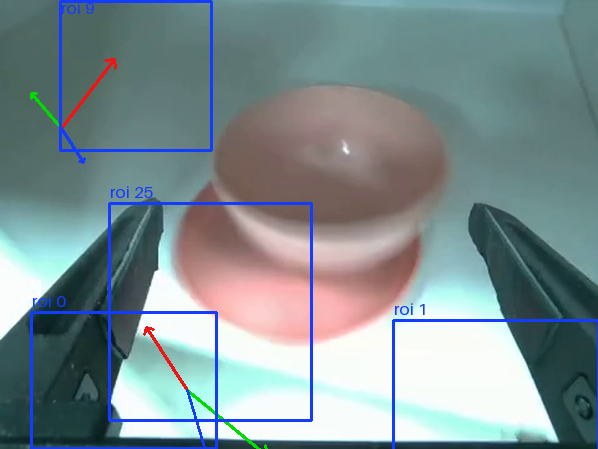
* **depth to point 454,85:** 44.7 cm
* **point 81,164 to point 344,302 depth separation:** 9.6 cm
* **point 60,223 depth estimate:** 32.8 cm
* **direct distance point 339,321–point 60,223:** 23.7 cm
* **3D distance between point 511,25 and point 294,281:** 44.7 cm
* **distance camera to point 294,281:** 29.0 cm
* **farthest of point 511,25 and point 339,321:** Point 511,25
